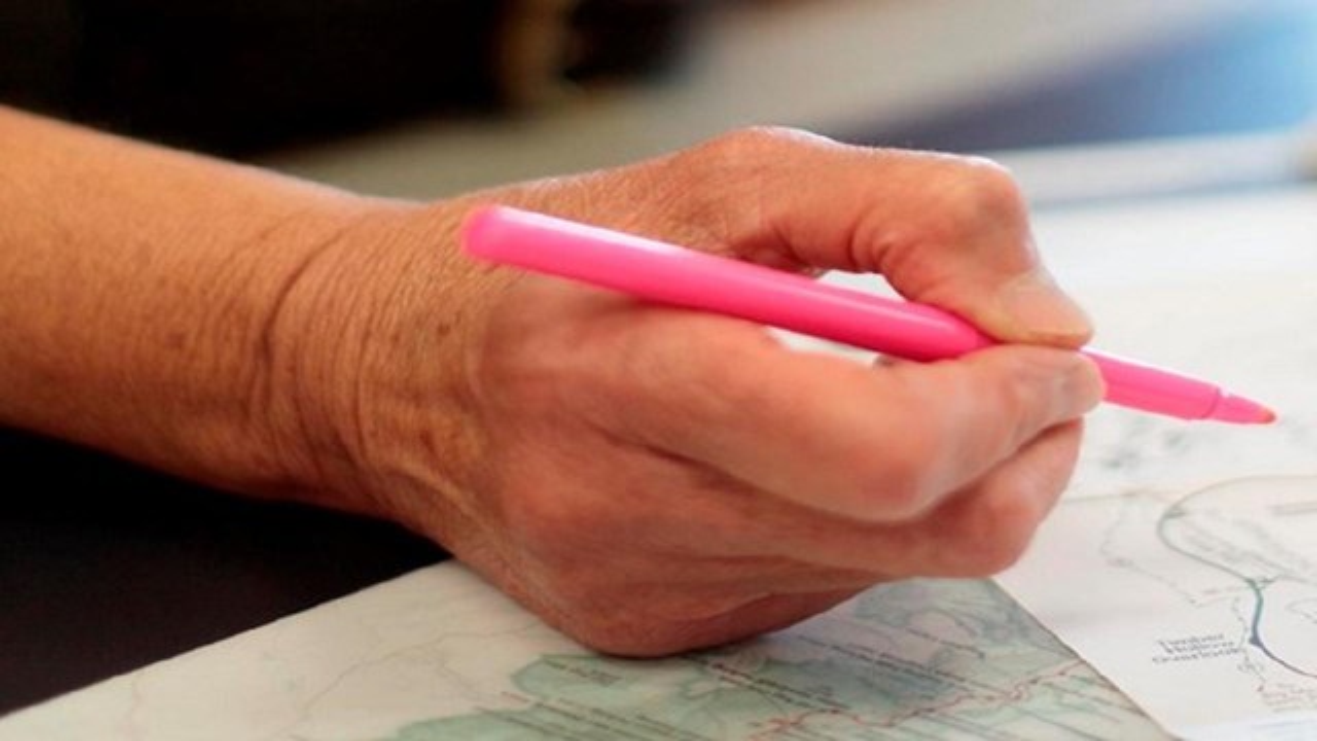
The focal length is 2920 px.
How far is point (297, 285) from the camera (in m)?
0.61
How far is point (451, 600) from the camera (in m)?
0.57
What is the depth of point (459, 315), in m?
0.56
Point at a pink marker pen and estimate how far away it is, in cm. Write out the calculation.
Pixel: (797, 305)
Edge pixels: (464, 225), (1272, 416)
Apparent size = √((1272 - 464)² + (416 - 225)²) = 830 px
Actual size ≈ 14.0 cm
Depth = focal length × actual size / apparent size = 2920 × 14.0 / 830 = 49.3 cm
